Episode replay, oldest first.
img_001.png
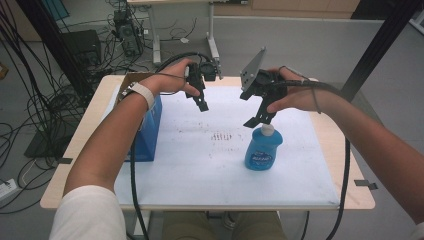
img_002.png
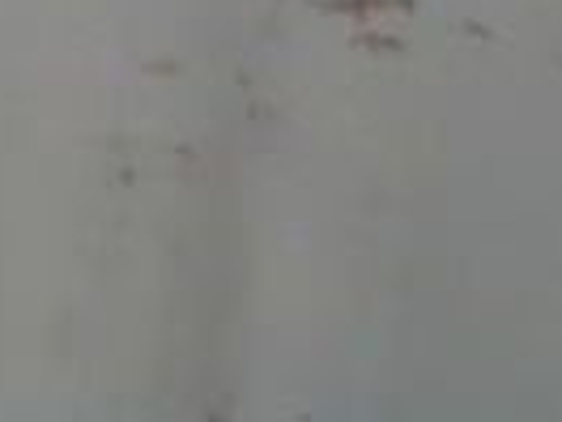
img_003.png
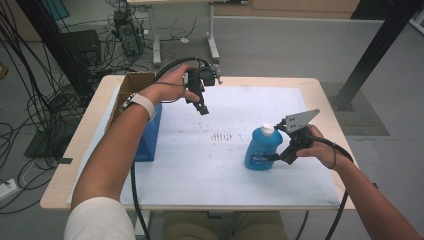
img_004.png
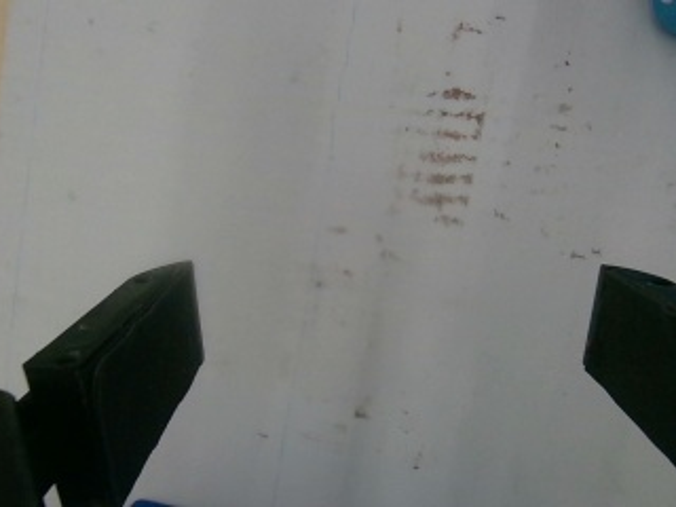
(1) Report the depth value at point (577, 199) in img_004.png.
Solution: 234 millimetres.
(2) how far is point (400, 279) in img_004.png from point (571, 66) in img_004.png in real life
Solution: 140 millimetres.
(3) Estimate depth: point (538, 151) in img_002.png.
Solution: 259 millimetres.
